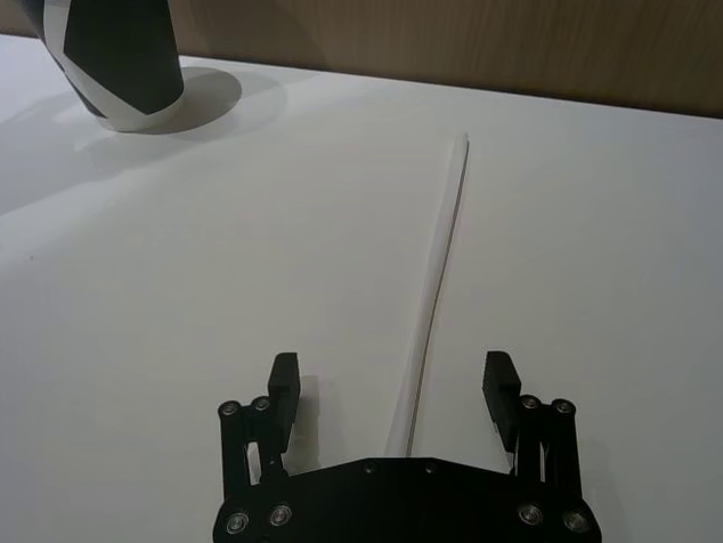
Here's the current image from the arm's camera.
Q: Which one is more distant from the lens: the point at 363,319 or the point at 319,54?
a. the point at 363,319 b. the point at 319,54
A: b
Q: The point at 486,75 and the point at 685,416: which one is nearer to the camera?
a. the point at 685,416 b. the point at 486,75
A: a
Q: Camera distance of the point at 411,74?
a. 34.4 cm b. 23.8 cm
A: a
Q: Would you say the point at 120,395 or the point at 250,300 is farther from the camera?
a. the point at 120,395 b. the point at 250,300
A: b
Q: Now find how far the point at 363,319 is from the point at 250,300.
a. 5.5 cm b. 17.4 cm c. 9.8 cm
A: a
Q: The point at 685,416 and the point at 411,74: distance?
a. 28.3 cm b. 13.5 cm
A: a
